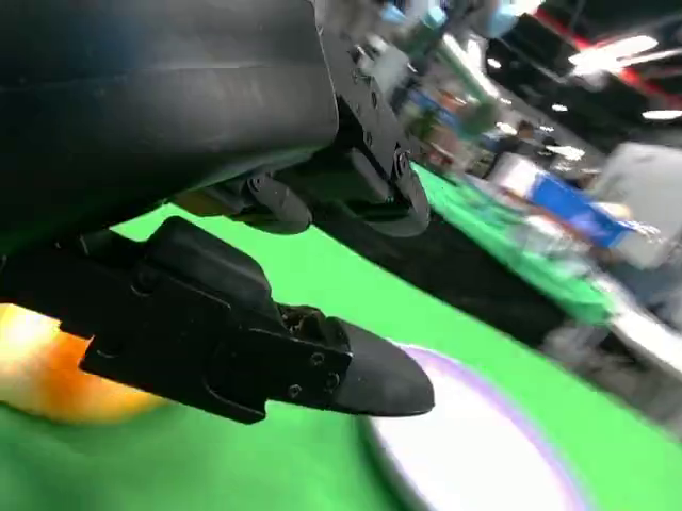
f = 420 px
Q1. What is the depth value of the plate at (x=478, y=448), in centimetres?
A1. around 33.5 cm

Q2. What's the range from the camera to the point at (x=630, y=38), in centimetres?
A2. around 445.2 cm

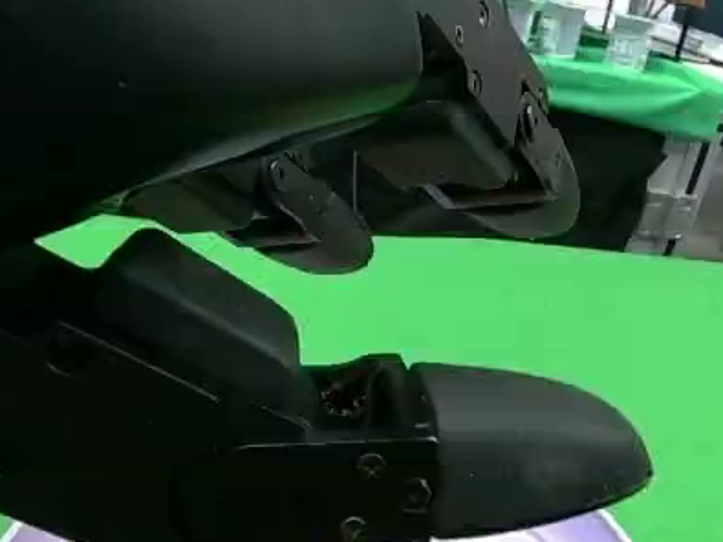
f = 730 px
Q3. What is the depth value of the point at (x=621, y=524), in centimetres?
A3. around 27.5 cm

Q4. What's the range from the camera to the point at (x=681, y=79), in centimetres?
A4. around 84.9 cm

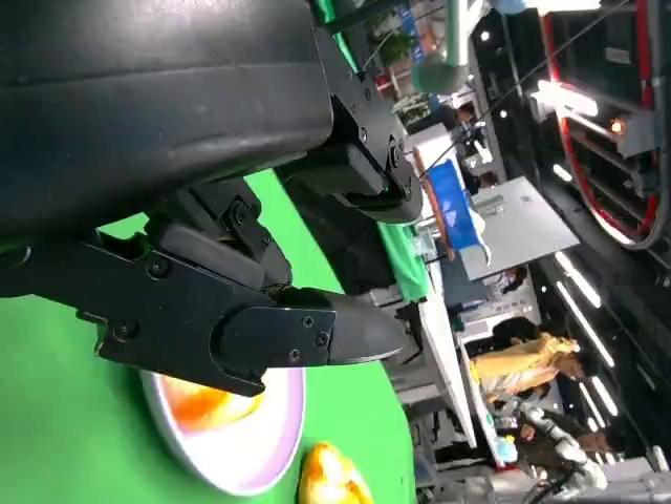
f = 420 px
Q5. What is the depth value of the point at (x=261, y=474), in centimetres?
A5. around 29.9 cm

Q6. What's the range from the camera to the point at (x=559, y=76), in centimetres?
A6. around 516.9 cm

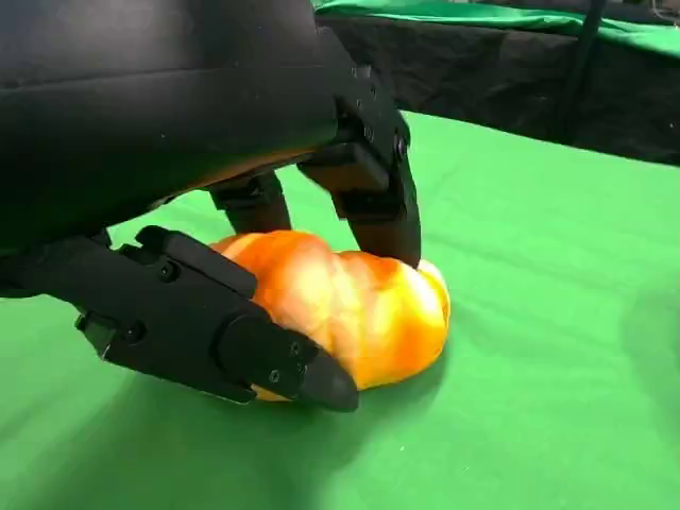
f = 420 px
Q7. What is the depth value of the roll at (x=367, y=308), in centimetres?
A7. around 13.6 cm

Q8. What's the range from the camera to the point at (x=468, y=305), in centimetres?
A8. around 20.4 cm

